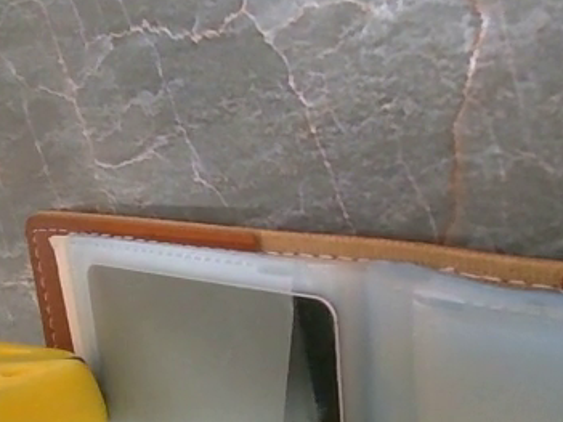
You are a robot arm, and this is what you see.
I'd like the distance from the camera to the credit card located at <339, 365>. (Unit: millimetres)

89 millimetres.

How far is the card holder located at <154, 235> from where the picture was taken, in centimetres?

11 centimetres.

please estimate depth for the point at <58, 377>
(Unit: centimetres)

11 centimetres.

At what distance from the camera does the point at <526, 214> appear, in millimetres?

74 millimetres.

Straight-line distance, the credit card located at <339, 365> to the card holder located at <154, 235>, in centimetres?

4 centimetres.

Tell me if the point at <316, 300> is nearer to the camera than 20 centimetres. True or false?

True.

